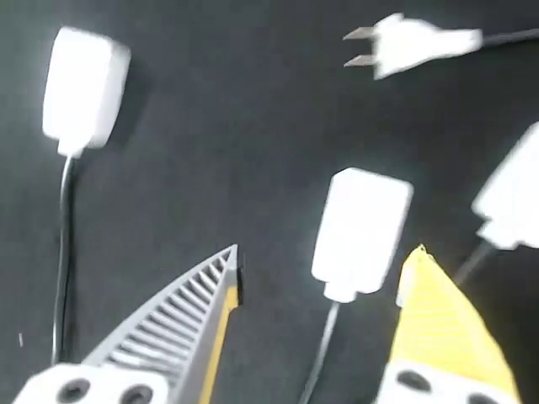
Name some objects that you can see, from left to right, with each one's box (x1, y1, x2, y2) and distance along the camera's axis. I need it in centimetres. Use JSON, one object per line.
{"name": "white power adapter", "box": [43, 27, 131, 157], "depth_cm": 19.0}
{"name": "white power adapter", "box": [312, 168, 413, 303], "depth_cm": 17.3}
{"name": "white two-prong plug", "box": [344, 13, 483, 79], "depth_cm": 18.2}
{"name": "white power adapter", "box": [472, 123, 539, 250], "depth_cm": 16.9}

